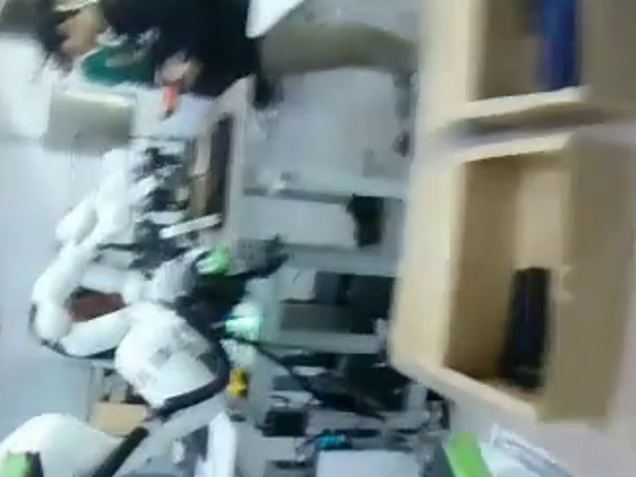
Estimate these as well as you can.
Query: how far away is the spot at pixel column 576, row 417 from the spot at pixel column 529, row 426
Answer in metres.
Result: 0.138m.
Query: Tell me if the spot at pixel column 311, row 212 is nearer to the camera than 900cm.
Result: Yes.
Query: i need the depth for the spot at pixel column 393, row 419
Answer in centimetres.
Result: 248.6cm.
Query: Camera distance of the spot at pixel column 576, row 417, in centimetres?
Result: 57.4cm.
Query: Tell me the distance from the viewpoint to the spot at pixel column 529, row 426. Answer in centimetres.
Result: 70.5cm.
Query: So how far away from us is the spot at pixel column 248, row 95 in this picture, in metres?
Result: 2.097m.
